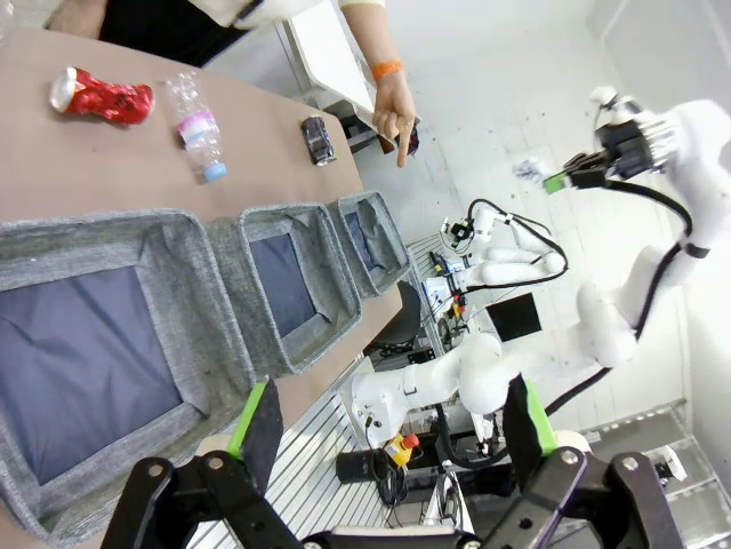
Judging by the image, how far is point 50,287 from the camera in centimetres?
30.0

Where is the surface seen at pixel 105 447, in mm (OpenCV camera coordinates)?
(-244, 154, 307)

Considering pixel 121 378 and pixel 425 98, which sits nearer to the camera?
pixel 121 378

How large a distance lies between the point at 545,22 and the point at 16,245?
156.60 inches

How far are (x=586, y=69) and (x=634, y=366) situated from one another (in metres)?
2.89

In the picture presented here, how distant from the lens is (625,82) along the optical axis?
2869mm

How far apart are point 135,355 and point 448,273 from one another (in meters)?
2.15

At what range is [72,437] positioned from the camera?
27.9 cm

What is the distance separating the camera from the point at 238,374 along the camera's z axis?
0.42 m

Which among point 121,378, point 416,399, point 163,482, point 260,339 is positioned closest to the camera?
point 163,482

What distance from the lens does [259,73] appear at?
1358 millimetres

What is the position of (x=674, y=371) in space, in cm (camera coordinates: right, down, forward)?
(310.9, 92.0, 337.5)

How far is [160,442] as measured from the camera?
363mm

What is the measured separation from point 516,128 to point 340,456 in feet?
11.08

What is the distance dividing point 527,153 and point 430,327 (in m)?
2.22

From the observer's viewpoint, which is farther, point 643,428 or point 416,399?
point 643,428

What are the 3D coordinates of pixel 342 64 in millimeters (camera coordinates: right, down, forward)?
(-106, -810, 1412)

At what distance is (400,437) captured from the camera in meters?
1.11

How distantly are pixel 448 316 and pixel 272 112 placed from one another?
1726mm

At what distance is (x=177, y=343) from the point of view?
42.6 cm

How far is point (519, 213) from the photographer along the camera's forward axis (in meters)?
3.58

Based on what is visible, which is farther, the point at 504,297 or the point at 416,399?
the point at 504,297

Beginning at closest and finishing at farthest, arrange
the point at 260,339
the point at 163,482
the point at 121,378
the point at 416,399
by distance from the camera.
the point at 163,482
the point at 121,378
the point at 260,339
the point at 416,399
